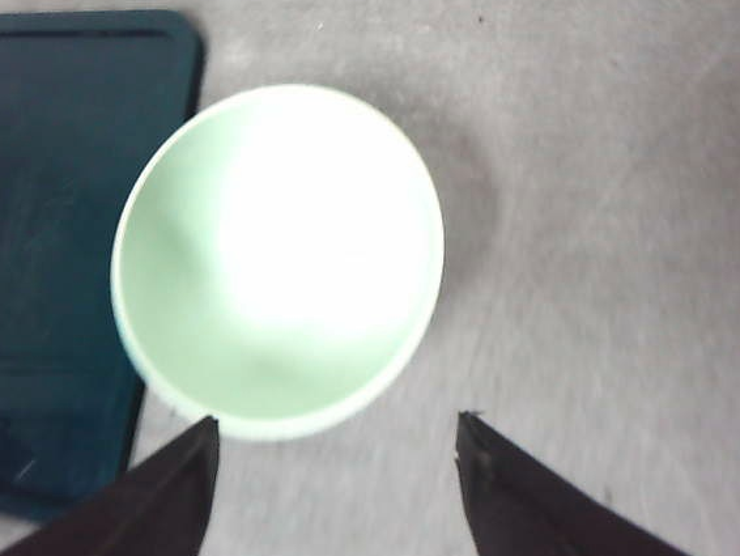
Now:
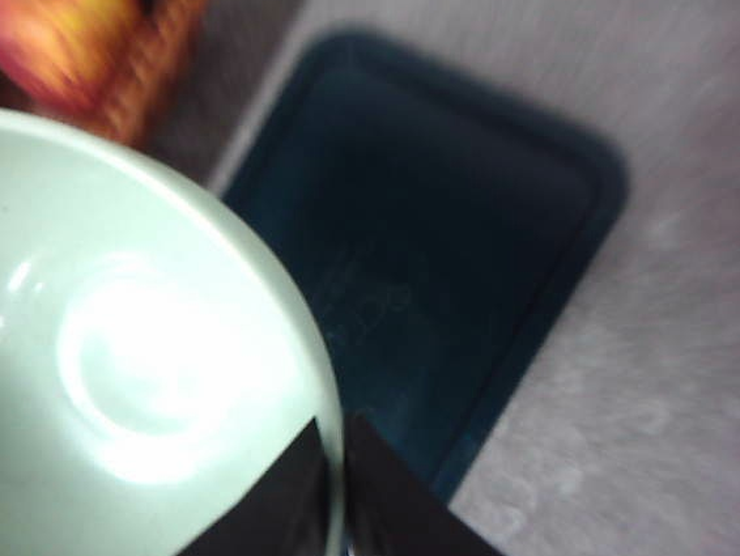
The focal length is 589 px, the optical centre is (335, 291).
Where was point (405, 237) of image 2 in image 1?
[61, 142]
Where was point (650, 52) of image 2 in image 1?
out of view
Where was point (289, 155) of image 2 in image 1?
out of view
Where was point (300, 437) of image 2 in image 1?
on the gripper
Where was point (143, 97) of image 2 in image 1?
out of view
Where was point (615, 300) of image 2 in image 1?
hidden
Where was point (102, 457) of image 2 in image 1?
out of view
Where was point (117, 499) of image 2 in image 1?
out of view
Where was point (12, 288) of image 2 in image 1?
out of view
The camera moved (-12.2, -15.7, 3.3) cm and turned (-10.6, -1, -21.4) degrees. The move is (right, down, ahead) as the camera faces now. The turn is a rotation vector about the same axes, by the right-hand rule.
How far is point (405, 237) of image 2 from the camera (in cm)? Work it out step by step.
Same point in image 1: (61, 142)
Lens distortion: small
Without the rotation = (61, 142) rotated by (10.6, 1, 21.4) degrees = (151, -75)
Disparity in y = -75 - 237 = -312 px
Pixels from centre = -75 - 291 = -366 px
Depth = (focal length × move down - pixels from centre × move ahead) / disparity = (589 × (-15.7) - (-366) × 3.3) / (-312) = (-9247.3 - (-1207.8)) / (-312) = -8039.5 / (-312) = 25.8 cm
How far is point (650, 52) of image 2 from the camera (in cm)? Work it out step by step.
Same point in image 1: out of view, so can't triangulate
Depth by eye ≈ 24.9 cm
